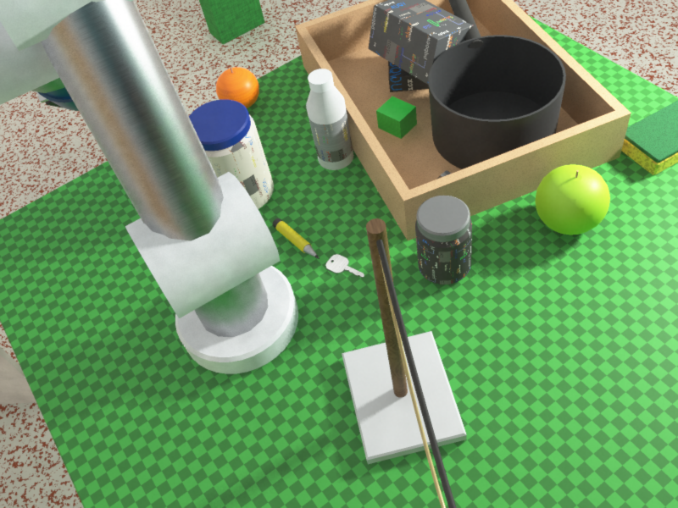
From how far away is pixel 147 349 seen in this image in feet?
2.628

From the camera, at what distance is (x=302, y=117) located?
3.325 feet

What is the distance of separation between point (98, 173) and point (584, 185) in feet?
2.208

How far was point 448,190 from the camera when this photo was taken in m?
0.802

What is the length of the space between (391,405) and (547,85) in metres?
0.491

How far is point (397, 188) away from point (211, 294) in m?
0.263

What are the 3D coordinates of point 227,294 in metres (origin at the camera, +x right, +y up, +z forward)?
(-0.114, -0.041, 0.694)

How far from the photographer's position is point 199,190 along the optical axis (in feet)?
2.031

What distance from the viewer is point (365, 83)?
103.6 cm

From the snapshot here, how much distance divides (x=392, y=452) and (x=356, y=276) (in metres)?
0.230

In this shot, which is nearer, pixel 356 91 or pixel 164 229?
pixel 164 229

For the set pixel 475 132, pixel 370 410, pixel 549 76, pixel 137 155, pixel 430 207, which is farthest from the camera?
pixel 549 76

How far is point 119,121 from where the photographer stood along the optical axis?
0.558m

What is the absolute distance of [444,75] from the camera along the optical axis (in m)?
0.928

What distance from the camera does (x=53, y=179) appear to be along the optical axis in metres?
2.058

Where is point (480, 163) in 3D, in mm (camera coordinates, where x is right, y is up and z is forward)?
(168, 107, 804)

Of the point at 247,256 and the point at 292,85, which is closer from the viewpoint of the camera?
the point at 247,256
